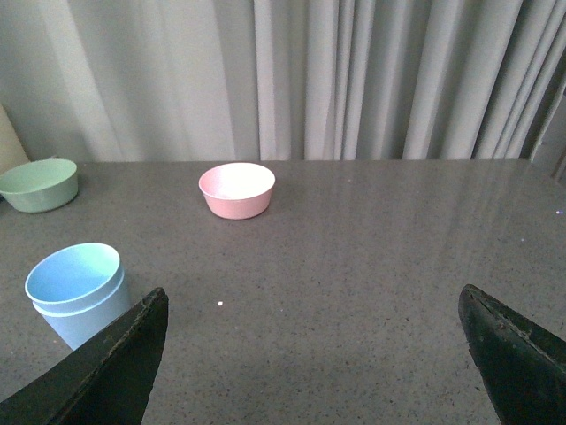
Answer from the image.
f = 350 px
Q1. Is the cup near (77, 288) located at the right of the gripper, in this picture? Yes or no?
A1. No

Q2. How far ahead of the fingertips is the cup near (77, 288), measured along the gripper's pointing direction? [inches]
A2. About 7.4 inches

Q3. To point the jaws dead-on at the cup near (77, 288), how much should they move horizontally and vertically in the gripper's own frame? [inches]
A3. Left by 8.4 inches, then down by 6.5 inches

